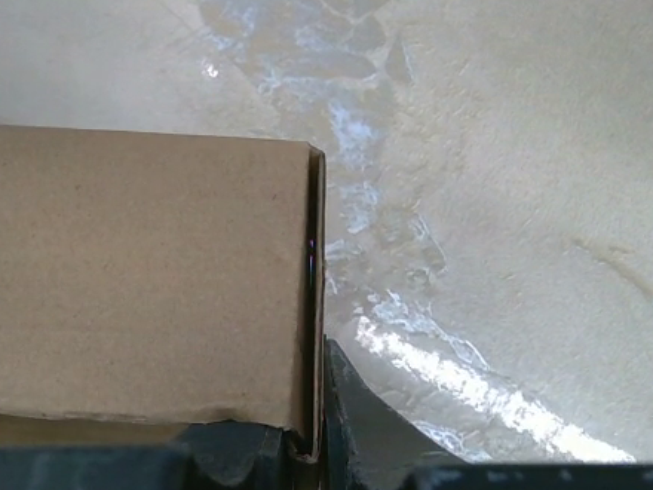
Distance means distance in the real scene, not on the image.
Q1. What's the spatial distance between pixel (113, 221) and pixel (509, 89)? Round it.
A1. Approximately 0.18 m

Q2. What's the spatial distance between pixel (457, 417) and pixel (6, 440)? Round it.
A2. Approximately 0.15 m

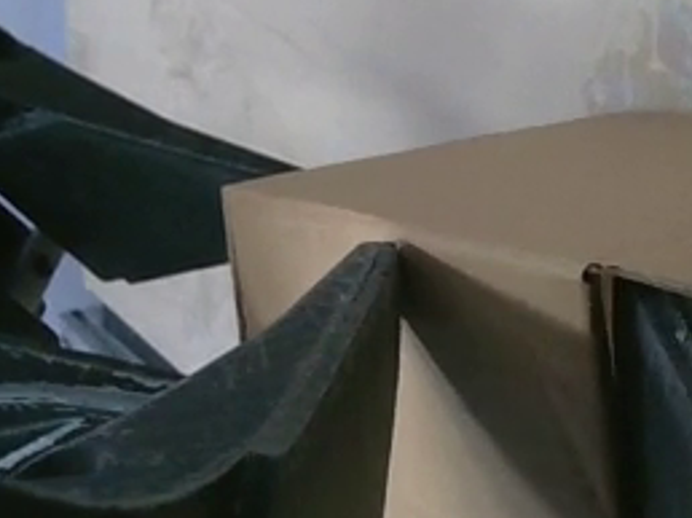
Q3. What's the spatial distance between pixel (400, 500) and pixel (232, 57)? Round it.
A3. Approximately 0.32 m

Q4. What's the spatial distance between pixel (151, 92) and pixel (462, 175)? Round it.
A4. Approximately 0.40 m

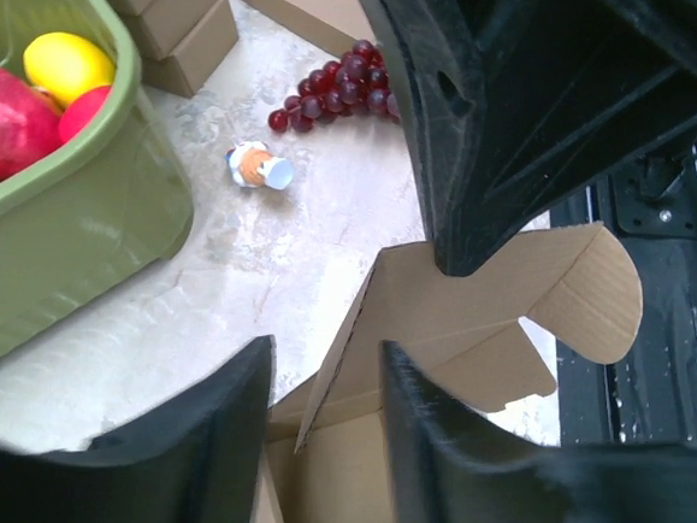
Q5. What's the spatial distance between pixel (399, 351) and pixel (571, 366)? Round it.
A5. Approximately 0.27 m

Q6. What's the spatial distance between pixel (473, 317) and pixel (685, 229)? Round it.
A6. Approximately 0.30 m

